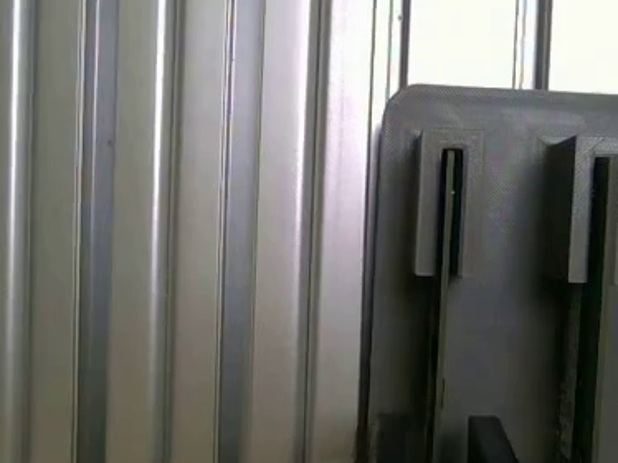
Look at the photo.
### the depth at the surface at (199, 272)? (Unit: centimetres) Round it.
19 cm

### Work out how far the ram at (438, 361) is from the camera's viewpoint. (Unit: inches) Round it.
6 in

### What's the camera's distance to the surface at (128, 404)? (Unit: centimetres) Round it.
19 cm

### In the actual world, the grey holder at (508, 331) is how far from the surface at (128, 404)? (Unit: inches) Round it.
4 in

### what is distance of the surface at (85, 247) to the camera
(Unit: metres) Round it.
0.19 m

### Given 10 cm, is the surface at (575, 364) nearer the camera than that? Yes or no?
No

